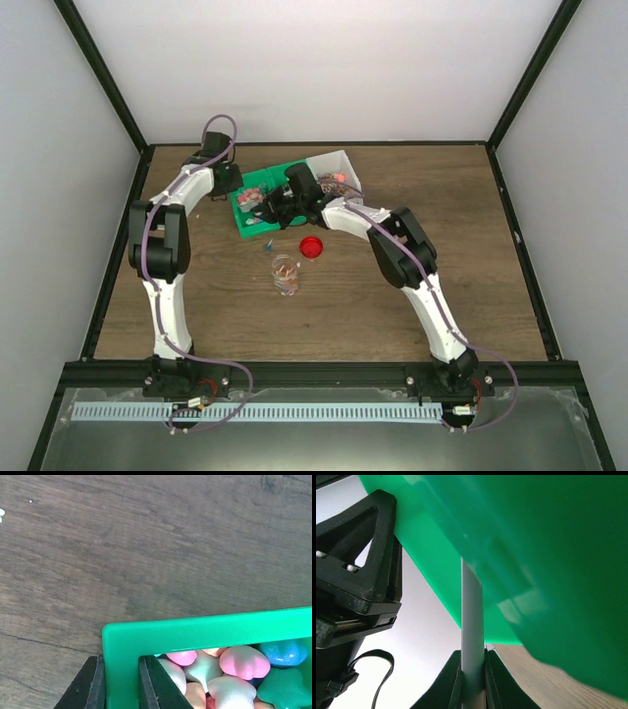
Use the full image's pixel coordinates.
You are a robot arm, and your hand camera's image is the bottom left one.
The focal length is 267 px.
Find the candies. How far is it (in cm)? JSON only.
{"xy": [227, 677], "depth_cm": 14.1}
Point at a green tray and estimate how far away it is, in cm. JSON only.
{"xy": [207, 629], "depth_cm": 9.0}
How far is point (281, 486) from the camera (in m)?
0.183
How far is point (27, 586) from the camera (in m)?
0.155
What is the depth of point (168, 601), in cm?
16.6
